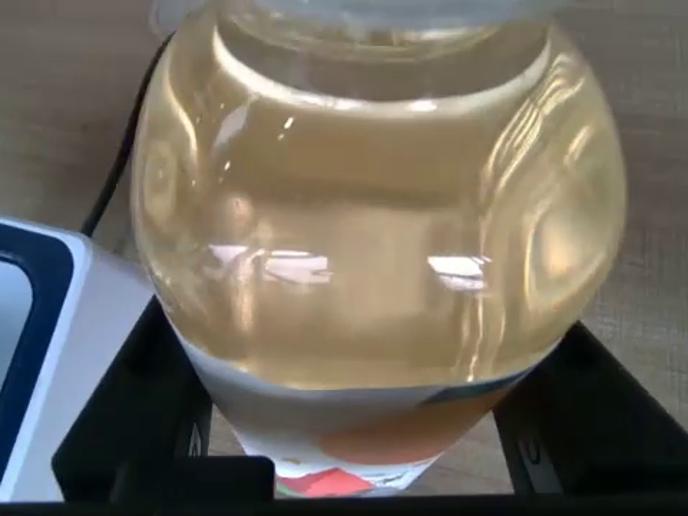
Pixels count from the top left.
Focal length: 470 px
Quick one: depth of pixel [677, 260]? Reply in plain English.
The distance from the camera to pixel [677, 260] is 20.2 cm.

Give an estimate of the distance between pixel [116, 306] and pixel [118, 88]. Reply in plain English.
As the crow flies, pixel [116, 306] to pixel [118, 88] is 16.6 cm.

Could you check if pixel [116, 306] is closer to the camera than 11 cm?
No

